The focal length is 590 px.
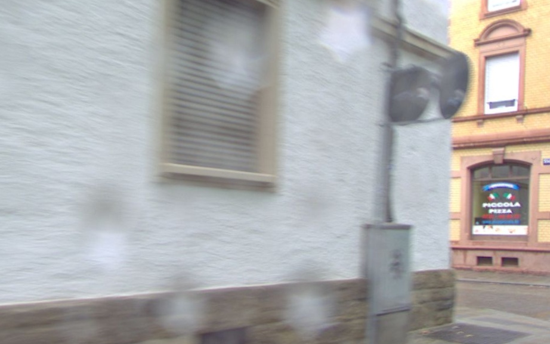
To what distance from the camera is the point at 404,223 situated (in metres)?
7.28

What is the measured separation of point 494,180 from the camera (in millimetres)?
23477

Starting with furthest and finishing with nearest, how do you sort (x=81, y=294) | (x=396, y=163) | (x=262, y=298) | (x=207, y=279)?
(x=396, y=163) → (x=262, y=298) → (x=207, y=279) → (x=81, y=294)

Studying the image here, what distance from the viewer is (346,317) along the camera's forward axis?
635 cm

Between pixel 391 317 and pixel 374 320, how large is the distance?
0.30 m

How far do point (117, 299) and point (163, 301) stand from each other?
1.21 feet

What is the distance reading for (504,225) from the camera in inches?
831

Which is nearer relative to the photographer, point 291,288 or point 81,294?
point 81,294

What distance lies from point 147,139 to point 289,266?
204 centimetres

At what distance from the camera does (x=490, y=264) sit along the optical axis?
21081 mm

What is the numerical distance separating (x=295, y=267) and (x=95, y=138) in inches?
99.7

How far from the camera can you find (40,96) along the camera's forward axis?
384 cm

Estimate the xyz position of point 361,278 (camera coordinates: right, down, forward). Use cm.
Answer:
(93, 113, 666)

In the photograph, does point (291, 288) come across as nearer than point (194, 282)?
No

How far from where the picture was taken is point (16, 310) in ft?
11.7

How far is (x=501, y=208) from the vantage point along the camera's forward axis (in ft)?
79.3

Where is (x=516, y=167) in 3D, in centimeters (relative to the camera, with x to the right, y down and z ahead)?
(912, -7, 2495)

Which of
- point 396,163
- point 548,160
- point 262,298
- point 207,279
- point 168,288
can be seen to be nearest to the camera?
point 168,288

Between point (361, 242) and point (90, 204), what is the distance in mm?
3520

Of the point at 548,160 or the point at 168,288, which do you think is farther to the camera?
the point at 548,160

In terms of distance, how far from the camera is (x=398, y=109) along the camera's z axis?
21.6 feet

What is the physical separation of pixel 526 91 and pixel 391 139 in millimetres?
14732

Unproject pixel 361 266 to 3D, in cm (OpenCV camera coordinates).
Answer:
(93, 101, 673)
